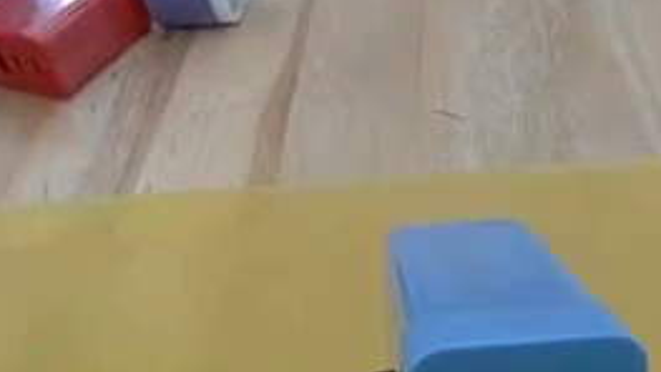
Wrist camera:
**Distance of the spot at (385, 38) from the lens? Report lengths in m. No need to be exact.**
0.32

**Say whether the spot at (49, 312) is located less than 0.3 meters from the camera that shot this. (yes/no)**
yes

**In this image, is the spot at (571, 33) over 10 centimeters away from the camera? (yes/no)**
yes

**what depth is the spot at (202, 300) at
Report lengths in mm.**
177

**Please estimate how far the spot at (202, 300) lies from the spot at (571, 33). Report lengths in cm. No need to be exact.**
18

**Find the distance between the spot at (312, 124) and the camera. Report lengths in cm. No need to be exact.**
28

